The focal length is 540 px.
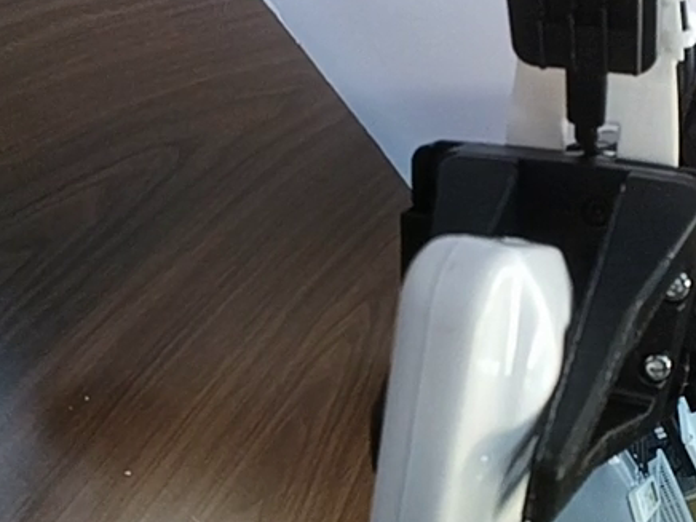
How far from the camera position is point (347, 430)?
36.1 centimetres

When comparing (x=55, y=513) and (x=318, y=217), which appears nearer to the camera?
(x=55, y=513)

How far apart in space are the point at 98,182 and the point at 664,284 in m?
0.303

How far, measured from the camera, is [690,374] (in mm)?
129

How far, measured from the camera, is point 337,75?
2.013 feet

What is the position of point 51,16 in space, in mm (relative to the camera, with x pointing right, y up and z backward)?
(-213, 174, -320)

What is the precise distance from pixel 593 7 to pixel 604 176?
0.129ft

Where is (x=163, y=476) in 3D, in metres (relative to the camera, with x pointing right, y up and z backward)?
(-0.096, -0.110, -0.251)

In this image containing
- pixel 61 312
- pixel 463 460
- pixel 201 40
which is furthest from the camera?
pixel 201 40

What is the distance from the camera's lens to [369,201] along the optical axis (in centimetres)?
51.6

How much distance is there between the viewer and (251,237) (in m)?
0.378

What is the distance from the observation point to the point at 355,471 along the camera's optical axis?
1.141 feet

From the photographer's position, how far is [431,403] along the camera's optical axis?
0.220ft

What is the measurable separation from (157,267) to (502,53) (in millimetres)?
433

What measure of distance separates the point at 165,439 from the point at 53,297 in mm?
94

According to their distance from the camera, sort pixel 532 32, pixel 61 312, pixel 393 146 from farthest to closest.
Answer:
pixel 393 146 → pixel 61 312 → pixel 532 32

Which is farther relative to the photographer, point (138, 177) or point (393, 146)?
point (393, 146)

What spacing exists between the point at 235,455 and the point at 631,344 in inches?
9.98

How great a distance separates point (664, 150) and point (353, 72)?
531 millimetres

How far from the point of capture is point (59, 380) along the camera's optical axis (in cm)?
23.5

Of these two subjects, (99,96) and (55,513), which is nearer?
(55,513)

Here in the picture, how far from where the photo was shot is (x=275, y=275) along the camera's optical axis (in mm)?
379

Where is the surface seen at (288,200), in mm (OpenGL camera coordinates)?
(-48, 48, -427)
